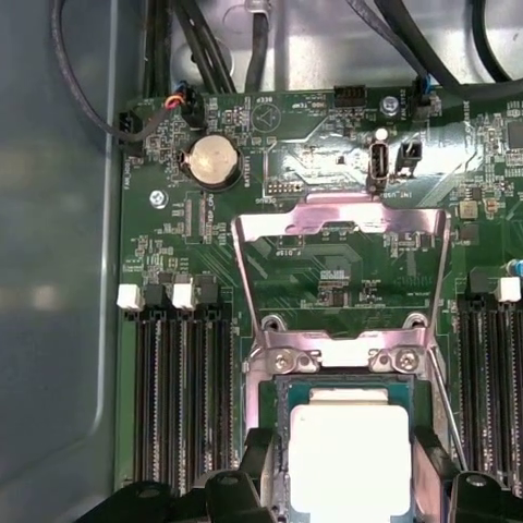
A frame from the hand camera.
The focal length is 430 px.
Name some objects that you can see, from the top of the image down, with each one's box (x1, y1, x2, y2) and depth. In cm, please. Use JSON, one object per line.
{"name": "black cable", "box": [178, 0, 236, 93], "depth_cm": 19.0}
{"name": "black cable", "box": [471, 0, 512, 83], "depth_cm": 17.9}
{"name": "black cable", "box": [173, 0, 221, 94], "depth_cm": 19.0}
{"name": "black cable", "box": [345, 0, 428, 78], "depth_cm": 12.8}
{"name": "black cable", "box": [142, 0, 157, 98], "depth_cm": 19.8}
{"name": "black cable", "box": [154, 0, 171, 97], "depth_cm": 19.8}
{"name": "black cable", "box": [245, 13, 269, 93], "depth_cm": 19.6}
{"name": "metal CPU socket bracket", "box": [232, 193, 463, 458], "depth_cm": 16.1}
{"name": "black memory slot", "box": [459, 300, 483, 470], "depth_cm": 16.1}
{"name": "black memory slot", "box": [485, 306, 510, 485], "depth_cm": 16.0}
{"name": "black memory slot", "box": [206, 307, 233, 470], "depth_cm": 16.7}
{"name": "black memory slot", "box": [183, 319, 208, 489], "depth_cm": 16.7}
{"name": "black memory slot", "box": [134, 319, 157, 481], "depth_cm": 16.8}
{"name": "black memory slot", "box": [162, 319, 182, 488], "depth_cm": 16.5}

